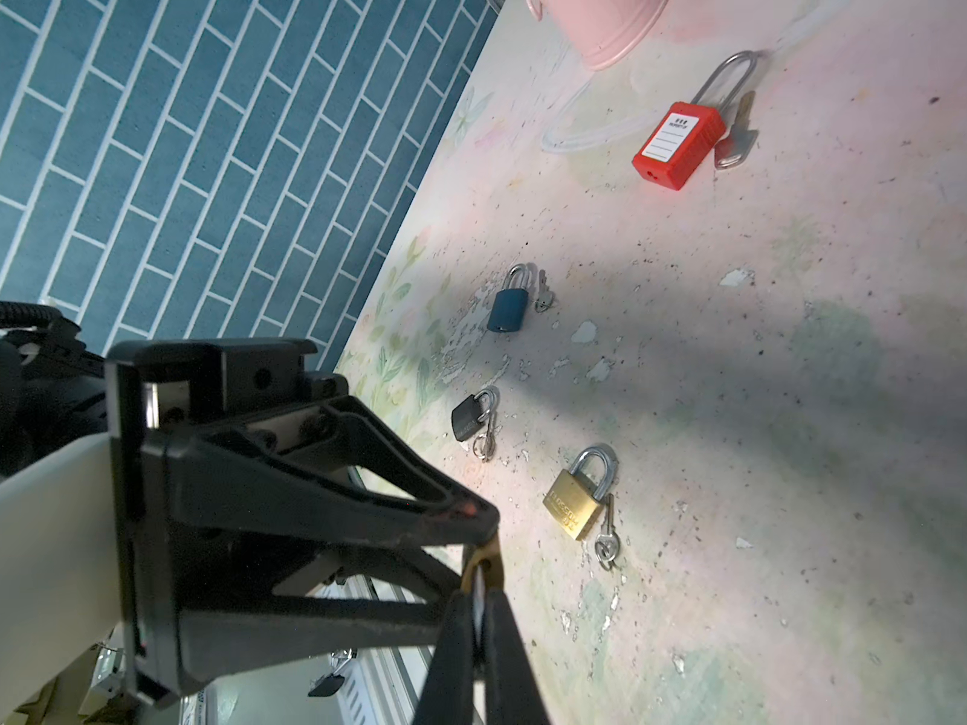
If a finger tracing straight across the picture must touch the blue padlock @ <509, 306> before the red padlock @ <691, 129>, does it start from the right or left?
left
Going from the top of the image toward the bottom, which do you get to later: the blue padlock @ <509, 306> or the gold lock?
the gold lock
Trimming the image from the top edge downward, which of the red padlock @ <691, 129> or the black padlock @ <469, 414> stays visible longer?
the black padlock
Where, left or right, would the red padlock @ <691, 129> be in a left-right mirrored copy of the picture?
left
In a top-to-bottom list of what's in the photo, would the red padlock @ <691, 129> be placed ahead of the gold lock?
yes
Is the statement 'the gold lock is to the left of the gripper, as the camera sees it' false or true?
false
